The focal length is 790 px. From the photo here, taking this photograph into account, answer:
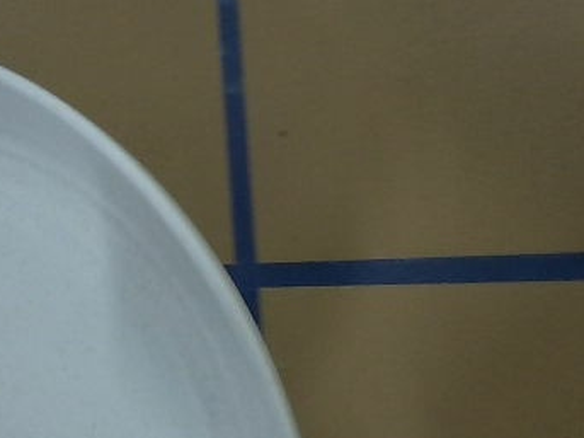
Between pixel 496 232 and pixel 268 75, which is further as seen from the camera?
pixel 268 75

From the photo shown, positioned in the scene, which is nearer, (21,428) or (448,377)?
(21,428)

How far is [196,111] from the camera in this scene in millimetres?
332

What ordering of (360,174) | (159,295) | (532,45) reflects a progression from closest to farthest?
(159,295), (532,45), (360,174)

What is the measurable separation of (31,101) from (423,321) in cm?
18.3

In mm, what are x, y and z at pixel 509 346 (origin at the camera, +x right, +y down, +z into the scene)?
(79, 46, 293)

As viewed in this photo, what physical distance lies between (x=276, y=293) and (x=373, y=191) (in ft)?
0.188

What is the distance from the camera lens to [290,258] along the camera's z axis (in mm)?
318

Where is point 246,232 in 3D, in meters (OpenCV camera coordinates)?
(-0.019, 0.006, 0.324)

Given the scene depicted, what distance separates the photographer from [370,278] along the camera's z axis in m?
0.308

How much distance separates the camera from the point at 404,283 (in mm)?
304

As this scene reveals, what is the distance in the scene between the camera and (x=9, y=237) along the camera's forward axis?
0.181 metres

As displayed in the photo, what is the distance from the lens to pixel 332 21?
0.311m

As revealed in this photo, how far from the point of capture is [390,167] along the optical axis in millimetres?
305

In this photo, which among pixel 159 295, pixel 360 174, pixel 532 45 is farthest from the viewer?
pixel 360 174

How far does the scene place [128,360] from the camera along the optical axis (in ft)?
0.581

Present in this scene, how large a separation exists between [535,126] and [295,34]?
10.0cm

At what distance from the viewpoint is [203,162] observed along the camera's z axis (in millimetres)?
332

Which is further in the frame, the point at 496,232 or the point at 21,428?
the point at 496,232

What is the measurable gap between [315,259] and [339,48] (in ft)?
0.277

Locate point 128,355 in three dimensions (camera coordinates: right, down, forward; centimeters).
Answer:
(-3.7, 3.1, 17.7)

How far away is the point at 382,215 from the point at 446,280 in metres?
0.034

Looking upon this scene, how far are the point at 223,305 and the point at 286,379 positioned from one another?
16.1 cm
